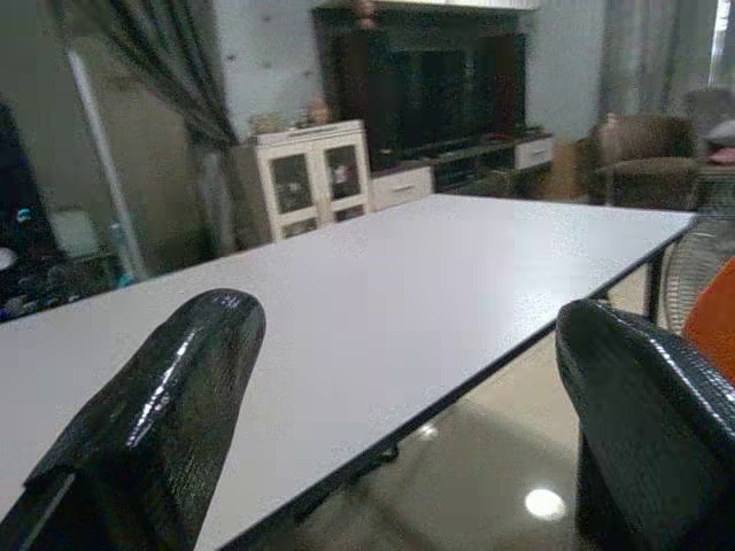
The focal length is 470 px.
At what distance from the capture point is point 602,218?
34.61 inches

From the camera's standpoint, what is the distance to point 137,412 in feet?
0.199

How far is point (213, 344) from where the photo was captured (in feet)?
0.252

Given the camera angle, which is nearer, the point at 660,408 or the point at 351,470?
the point at 660,408

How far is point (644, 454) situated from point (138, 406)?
75 millimetres

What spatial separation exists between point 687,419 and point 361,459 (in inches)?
12.44

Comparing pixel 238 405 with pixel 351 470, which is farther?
pixel 351 470

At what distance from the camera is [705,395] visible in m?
0.064

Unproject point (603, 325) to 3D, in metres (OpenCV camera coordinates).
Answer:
(0.042, 0.009, 0.086)

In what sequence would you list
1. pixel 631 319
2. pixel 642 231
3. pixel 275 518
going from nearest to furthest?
pixel 631 319 → pixel 275 518 → pixel 642 231

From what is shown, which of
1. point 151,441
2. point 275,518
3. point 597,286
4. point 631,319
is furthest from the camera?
point 597,286

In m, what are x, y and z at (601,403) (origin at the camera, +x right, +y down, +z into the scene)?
(0.042, 0.024, 0.086)

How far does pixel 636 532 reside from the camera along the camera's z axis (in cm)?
7.6

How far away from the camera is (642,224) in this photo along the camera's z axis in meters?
0.819

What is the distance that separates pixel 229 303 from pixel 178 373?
25 millimetres

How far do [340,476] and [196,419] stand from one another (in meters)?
0.298

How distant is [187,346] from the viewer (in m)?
0.073

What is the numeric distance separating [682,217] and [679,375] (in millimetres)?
917

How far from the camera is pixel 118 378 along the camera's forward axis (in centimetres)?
6.7

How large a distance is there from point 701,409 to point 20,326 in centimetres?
95.2

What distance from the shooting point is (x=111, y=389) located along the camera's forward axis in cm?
6.5

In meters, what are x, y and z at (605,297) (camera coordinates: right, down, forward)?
(0.306, 0.030, 0.612)

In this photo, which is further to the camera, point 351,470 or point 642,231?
point 642,231
